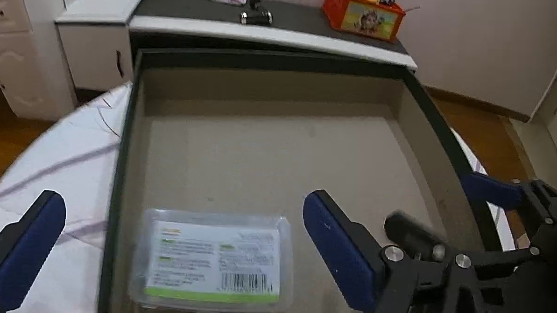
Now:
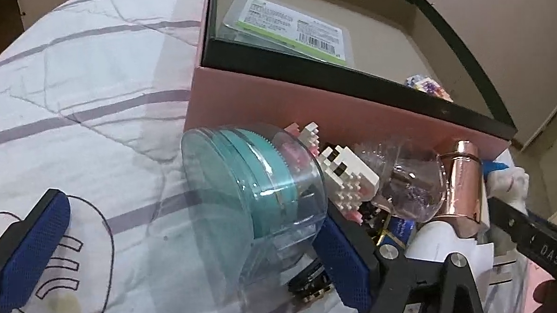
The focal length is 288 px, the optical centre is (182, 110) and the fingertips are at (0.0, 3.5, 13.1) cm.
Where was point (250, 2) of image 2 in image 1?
[159, 237]
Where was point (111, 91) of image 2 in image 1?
out of view
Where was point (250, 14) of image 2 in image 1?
[159, 265]
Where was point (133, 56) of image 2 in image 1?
[59, 282]
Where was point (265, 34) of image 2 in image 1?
[178, 297]
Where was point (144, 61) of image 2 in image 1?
[70, 288]
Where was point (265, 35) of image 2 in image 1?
[178, 297]
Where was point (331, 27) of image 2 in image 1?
[265, 234]
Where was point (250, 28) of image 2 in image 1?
[160, 293]
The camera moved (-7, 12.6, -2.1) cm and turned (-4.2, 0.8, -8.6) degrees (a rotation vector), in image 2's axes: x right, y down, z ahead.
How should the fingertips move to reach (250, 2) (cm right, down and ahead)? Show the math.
Match in image 1: (159, 237)
Lens distortion: small
Without the rotation = (159, 237) rotated by (4.2, -0.8, 8.6) degrees = (139, 208)
Parallax in y = 208 − 2 = 206 px
Pixels from centre = 208 − 110 = 98 px
Depth = (focal length × move down − pixels from centre × move ahead) ÷ parallax = (288 × 12.6 − 98 × (-2.1)) ÷ 206 = (3628.8 − (-205.8)) ÷ 206 = 3834.6 ÷ 206 = 18.6 cm
Right of the camera ≈ 4.7 cm
Down from the camera ≈ -7.5 cm
From the fingertips = (right, down, depth) − fingertips = (4.7, -7.5, 18.6) − (0.0, 3.5, 13.1) = (4.7, -11.0, 5.5) cm
Is that point where the fingertips would close? no
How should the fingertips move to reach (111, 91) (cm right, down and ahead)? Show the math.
Match in image 1: out of view, so can't triangulate
Depth ≈ 16.0 cm
Right of the camera = (x − centre x) × depth ÷ focal length = (111 − 182) × 16.0 ÷ 288 = -3.9 cm
Down from the camera = (y − centre y) × depth ÷ focal length = (91 − 110) × 16.0 ÷ 288 = -1.1 cm
From the fingertips = (right, down, depth) − fingertips = (-3.9, -1.1, 16.0) − (0.0, 3.5, 13.1) = (-3.9, -4.6, 2.9) cm
Is that point where the fingertips would close? no
